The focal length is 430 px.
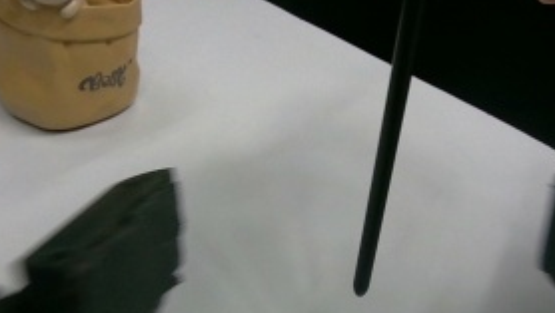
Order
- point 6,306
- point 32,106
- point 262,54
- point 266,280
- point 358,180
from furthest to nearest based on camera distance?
1. point 262,54
2. point 358,180
3. point 32,106
4. point 266,280
5. point 6,306

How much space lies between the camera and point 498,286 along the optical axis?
0.858 ft

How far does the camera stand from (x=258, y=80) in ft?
1.30

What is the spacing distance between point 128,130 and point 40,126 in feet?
0.16

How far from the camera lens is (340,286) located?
0.769 ft

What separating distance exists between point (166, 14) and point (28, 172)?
0.26m

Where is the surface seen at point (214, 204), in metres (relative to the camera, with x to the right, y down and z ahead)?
(-0.037, 0.029, 0.261)

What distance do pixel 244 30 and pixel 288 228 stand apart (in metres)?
0.28

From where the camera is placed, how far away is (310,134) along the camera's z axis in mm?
347

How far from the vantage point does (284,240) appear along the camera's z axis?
252 mm

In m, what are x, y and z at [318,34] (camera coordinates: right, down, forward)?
(0.050, -0.145, 0.524)

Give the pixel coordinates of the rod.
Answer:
(392, 120)

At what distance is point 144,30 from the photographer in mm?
419

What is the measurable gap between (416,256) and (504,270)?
6.7 cm

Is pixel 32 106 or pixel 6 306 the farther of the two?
pixel 32 106

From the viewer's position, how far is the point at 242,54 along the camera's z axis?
43.0 centimetres

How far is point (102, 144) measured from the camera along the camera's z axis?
0.28 metres

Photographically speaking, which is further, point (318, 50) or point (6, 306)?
point (318, 50)

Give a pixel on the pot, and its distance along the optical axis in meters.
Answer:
(64, 44), 0.250 meters
